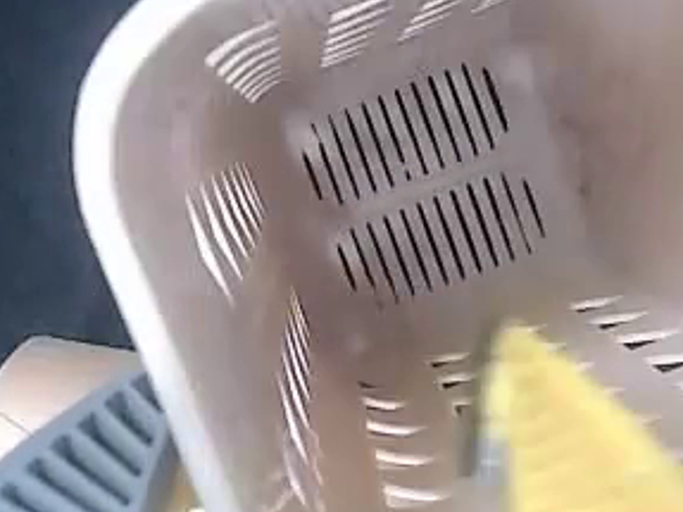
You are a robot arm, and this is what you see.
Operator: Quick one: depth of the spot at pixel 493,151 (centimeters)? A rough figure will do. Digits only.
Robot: 24
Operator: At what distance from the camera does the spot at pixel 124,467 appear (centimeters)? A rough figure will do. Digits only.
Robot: 11
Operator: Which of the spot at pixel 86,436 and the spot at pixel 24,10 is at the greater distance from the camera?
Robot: spot at pixel 24,10
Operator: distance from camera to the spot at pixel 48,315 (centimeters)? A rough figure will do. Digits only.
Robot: 25
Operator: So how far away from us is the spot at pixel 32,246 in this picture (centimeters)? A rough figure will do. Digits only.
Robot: 25
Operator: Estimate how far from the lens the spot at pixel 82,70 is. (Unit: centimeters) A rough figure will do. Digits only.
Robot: 25
